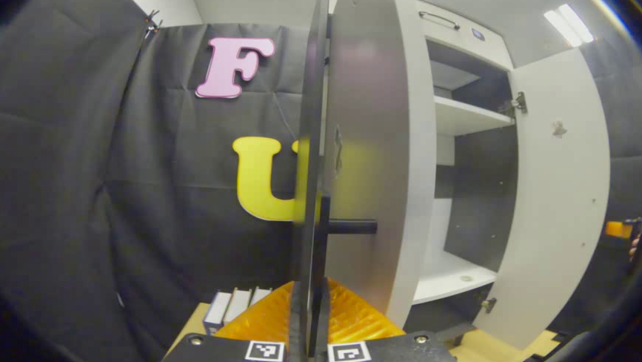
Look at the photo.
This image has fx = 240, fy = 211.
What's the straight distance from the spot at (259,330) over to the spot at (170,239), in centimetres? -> 43.3 cm
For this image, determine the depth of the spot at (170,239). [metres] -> 0.399 m
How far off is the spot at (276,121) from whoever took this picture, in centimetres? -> 36.7 cm
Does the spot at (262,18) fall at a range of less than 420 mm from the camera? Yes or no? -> No
